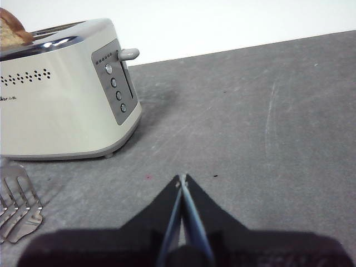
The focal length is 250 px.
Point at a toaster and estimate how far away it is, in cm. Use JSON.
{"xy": [61, 100], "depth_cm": 32.8}
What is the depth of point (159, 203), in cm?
9.6
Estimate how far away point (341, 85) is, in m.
0.427
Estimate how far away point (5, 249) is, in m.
0.281
